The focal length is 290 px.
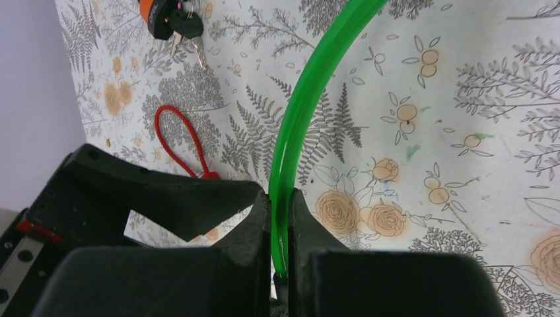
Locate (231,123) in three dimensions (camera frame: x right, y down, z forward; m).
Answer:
(-0.051, -0.039, 0.287)

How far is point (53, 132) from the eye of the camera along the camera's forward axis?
52.9 centimetres

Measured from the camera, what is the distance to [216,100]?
0.292 meters

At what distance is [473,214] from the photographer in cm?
18.4

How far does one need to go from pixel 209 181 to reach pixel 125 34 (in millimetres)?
278

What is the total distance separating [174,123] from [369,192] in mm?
240

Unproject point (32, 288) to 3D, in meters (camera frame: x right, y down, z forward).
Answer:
(-0.122, 0.062, 0.138)

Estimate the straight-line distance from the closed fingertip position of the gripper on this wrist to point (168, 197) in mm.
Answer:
86

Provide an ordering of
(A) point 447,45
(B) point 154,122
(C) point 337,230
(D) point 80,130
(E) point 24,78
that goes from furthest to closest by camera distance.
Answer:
(D) point 80,130 > (E) point 24,78 > (B) point 154,122 > (C) point 337,230 > (A) point 447,45

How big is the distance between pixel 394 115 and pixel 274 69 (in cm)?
10.8

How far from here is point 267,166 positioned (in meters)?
0.273

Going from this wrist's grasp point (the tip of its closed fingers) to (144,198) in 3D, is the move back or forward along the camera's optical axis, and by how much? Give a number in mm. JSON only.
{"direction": "forward", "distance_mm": 38}

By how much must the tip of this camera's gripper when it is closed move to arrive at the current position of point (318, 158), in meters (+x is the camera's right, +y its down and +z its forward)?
(0.031, -0.021, 0.090)

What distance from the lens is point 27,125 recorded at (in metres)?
0.498

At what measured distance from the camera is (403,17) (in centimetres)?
18.2

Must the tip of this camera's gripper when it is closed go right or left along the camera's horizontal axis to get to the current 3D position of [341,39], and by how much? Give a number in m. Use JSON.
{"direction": "right", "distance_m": 0.025}

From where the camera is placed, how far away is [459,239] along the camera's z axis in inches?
7.56

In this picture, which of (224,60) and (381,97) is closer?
(381,97)

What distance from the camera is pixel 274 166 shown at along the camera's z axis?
0.136m

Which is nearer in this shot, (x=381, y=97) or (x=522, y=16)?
(x=522, y=16)

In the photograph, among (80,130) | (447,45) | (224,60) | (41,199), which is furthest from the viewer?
(80,130)

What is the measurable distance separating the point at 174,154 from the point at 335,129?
21.6 centimetres

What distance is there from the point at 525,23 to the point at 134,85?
15.40 inches

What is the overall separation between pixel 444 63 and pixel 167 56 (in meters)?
0.278

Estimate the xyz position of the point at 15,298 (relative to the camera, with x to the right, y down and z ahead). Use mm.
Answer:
(-121, 62, 129)

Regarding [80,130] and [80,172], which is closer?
[80,172]

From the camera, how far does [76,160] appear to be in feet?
0.547
